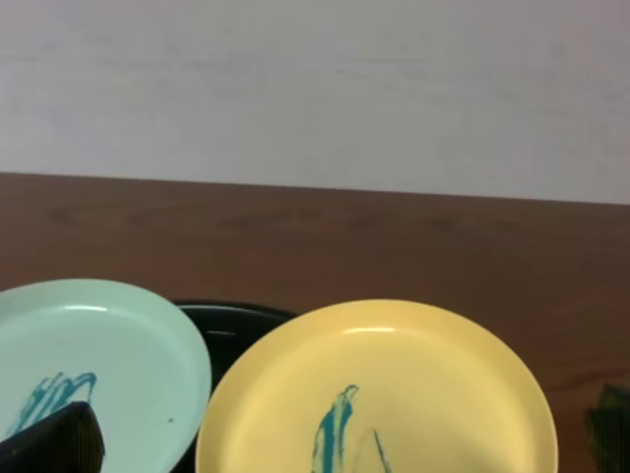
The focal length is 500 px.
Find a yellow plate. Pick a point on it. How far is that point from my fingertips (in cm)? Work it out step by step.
Where the fingertips would meet: pixel (330, 435), depth ≈ 9.5 cm
Yellow plate: pixel (378, 429), depth ≈ 27.6 cm
Ahead = object depth - fingertip depth = 27.6 - 9.5 = 18.1 cm
Right of the fingertips ≈ 2.6 cm
Down from the fingertips ≈ 6.3 cm
Total distance = √(ahead² + right² + down²) = √(18.1² + 2.6² + 6.3²) = 19.3 cm
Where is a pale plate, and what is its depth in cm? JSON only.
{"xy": [74, 339], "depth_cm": 32.5}
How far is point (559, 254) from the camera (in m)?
0.51
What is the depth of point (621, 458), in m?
0.09
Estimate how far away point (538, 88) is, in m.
0.55
